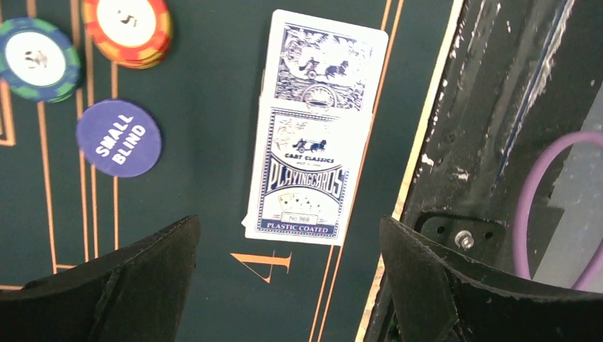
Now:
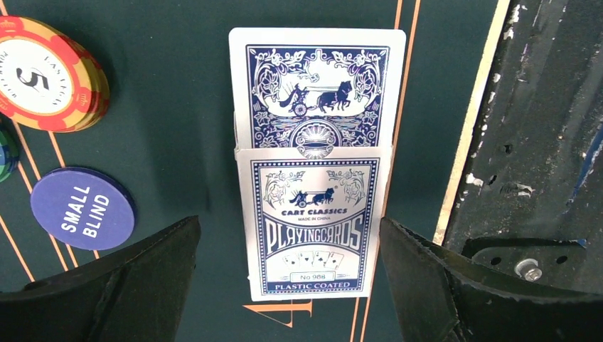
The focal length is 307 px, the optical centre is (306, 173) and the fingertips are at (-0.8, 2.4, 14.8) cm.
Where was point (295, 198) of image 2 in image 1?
[297, 144]
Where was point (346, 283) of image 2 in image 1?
[325, 229]
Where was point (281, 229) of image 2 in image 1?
[282, 169]
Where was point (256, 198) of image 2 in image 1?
[268, 139]
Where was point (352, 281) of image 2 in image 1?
[330, 228]
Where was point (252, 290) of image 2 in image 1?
[248, 226]
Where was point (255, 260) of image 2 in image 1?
[256, 195]
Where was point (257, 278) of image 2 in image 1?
[254, 214]
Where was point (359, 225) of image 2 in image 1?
[341, 175]
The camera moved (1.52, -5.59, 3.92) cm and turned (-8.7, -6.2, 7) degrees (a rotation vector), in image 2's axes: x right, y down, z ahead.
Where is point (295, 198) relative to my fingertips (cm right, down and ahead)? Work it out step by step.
In image 1: (297, 144)
Lens distortion: small
Without the rotation = (297, 144) rotated by (8.7, 6.2, -7) degrees = (324, 95)
Disparity in y = 95 - 198 = -103 px
Pixels from centre = 95 - 173 = -78 px
Depth = (focal length * move down - pixels from centre * move ahead) / disparity = (307 * (-5.59) - (-78) * 3.92) / (-103) = (-1716.13 - (-305.76)) / (-103) = -1410.37 / (-103) = 13.7 cm
Right of the camera = (x - centre x) * depth / focal length = (295 - 306) * 13.7 / 307 = -0.5 cm
Down from the camera = (y - centre y) * depth / focal length = (198 - 173) * 13.7 / 307 = 1.1 cm
Offset = (right, down, depth) - fingertips = (-0.5, 1.1, 13.7) - (-0.8, 2.4, 14.8) = (0.3, -1.3, -1.1) cm
Between the fingers? maybe
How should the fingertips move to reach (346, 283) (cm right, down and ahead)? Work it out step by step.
In image 1: (325, 229)
Lens distortion: small
Without the rotation = (325, 229) rotated by (8.7, 6.2, -7) degrees = (362, 178)
Disparity in y = 178 - 283 = -105 px
Pixels from centre = 178 - 173 = 5 px
Depth = (focal length * move down - pixels from centre * move ahead) / disparity = (307 * (-5.59) - 5 * 3.92) / (-105) = (-1716.13 - 19.6) / (-105) = -1735.73 / (-105) = 16.5 cm
Right of the camera = (x - centre x) * depth / focal length = (346 - 306) * 16.5 / 307 = 2.1 cm
Down from the camera = (y - centre y) * depth / focal length = (283 - 173) * 16.5 / 307 = 5.9 cm
Offset = (right, down, depth) - fingertips = (2.1, 5.9, 16.5) - (-0.8, 2.4, 14.8) = (2.9, 3.5, 1.7) cm
Between the fingers? no
